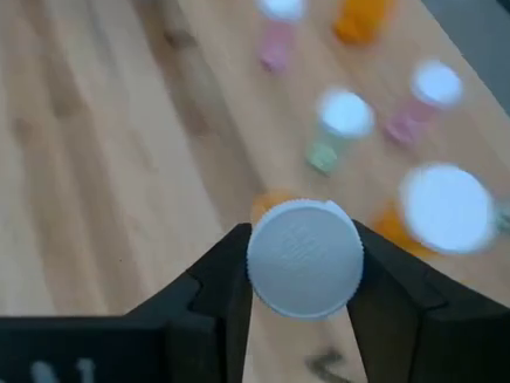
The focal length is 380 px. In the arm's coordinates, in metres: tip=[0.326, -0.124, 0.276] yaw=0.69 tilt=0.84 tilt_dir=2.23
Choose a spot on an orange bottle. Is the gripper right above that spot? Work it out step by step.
Orange bottle: pixel (304, 258)
Spot straight below the gripper: (292, 238)
Offset right in the picture ~ -0.001 m
Offset up in the picture ~ -0.012 m
Picture right, in the arm's axes = (cos(yaw), sin(yaw)) = (cos(0.69), sin(0.69)) = (0.771, 0.637)
Picture up, in the arm's axes = (-sin(yaw), cos(yaw)) = (-0.637, 0.771)
Move = offset right * picture right + offset up * picture up = -0.001 * (0.771, 0.637) + (-0.012) * (-0.637, 0.771) = (0.007, -0.010) m
New position = tip + move = (0.326, -0.124) + (0.007, -0.010) = (0.333, -0.134) m
Distance to move = sqrt(0.007**2 + (-0.010)**2) = 0.012 m
Lined up (within 0.02 m)? 0.012 < 0.02, so yes
